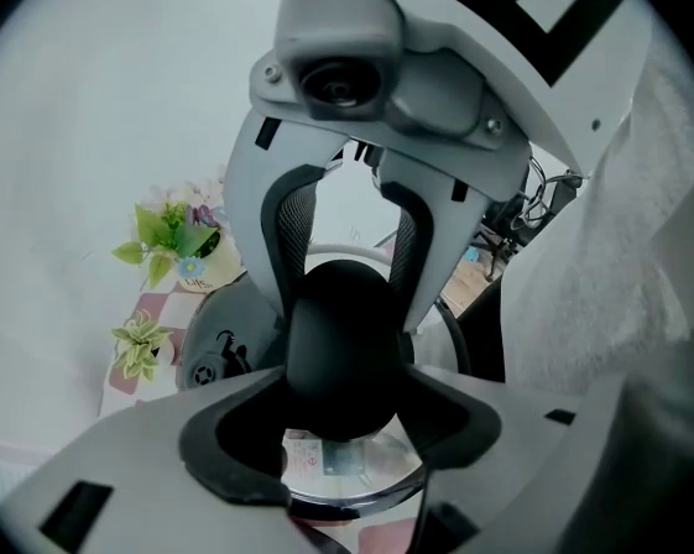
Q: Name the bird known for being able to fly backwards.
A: The hummingbird
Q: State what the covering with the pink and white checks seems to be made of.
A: It seems to be made of fabric or a cloth-like plastic.
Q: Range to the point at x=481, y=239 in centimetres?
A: 175.3 centimeters.
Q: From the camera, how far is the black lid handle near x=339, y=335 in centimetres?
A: 9.1 centimeters.
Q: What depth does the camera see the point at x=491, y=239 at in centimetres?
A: 165.9 centimeters.
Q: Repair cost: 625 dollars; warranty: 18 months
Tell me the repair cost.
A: The repair cost is 625 dollars.
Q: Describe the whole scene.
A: Grey gripper jaws with black pads surround a rounded black object above a clear, round surface. To the left, decorative plants stand on a pink and white checked cloth against a pale wall. Some cables and a patch of floor are visible in the background on the right.
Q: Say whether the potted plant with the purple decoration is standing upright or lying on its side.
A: Standing upright
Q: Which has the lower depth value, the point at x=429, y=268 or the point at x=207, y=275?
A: The point at x=429, y=268.
